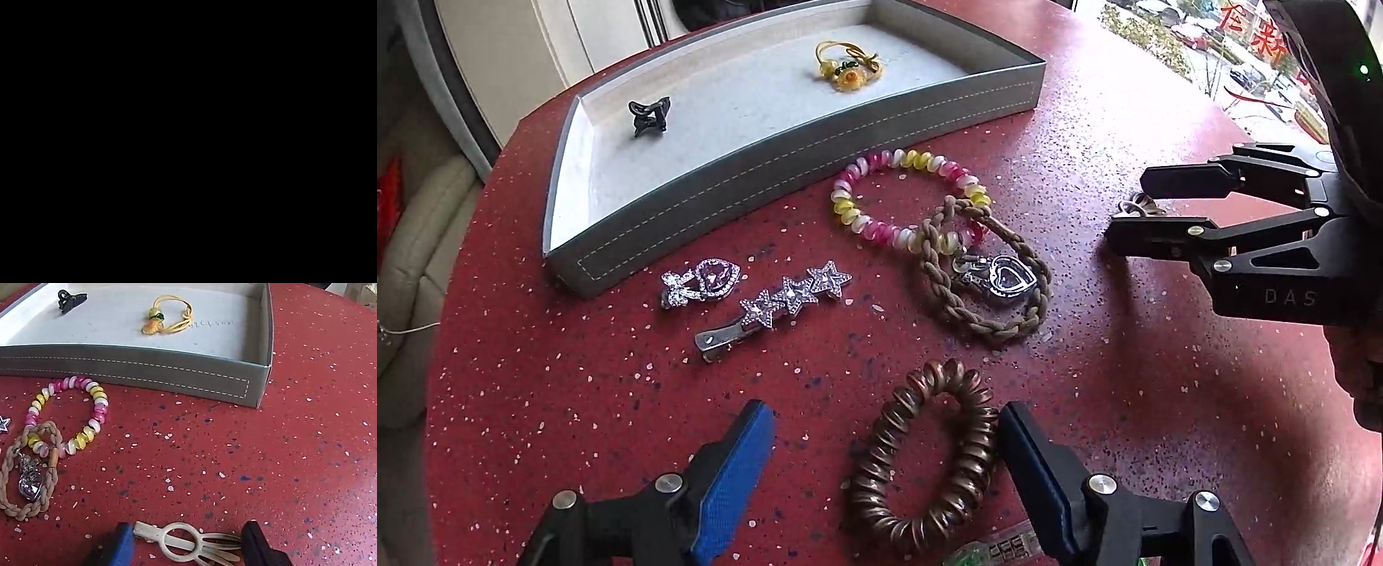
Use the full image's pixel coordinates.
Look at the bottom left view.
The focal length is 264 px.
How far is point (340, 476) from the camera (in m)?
0.147
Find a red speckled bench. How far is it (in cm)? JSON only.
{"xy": [343, 449], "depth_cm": 15.8}
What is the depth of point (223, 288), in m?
0.276
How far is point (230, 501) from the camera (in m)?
0.139
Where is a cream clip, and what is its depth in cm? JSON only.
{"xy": [189, 548], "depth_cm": 12.5}
